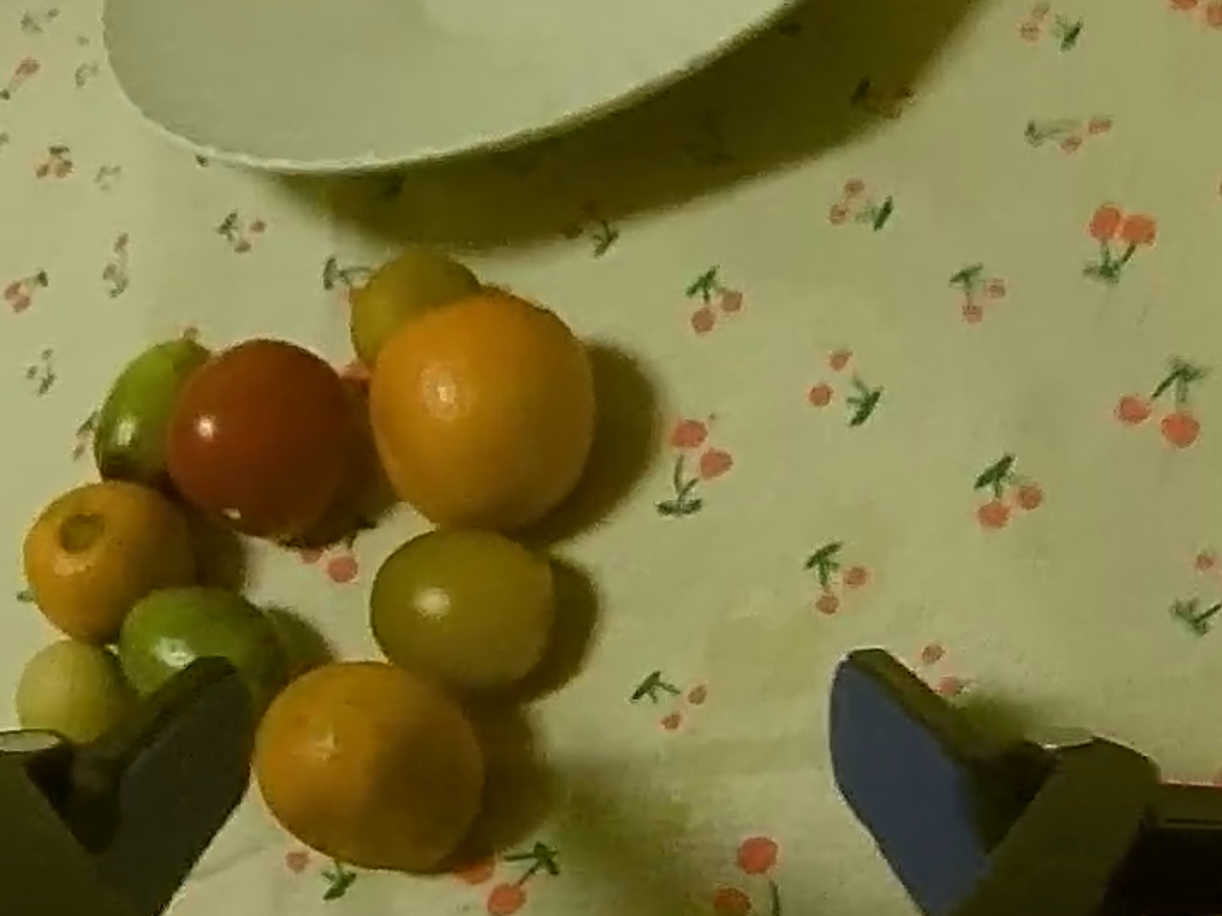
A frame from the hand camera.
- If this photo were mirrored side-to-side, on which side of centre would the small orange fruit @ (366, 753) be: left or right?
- Right
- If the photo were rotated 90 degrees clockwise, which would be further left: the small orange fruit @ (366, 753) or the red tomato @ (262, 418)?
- The small orange fruit
